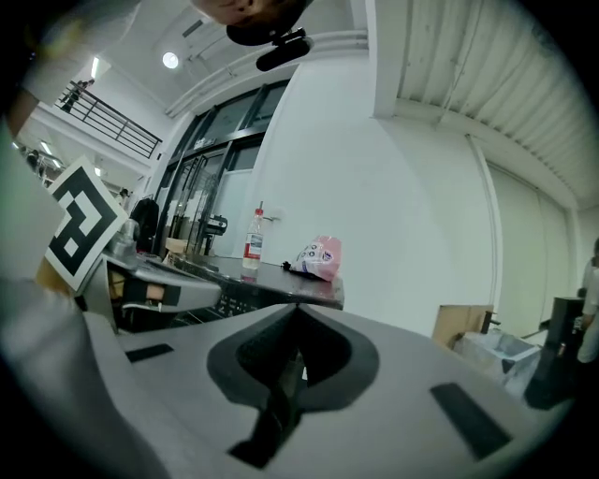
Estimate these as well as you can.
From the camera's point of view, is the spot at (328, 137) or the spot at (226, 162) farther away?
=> spot at (226, 162)
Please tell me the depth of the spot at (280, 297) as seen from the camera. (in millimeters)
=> 250
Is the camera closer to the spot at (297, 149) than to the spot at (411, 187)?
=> No.
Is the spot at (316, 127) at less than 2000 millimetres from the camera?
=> Yes.
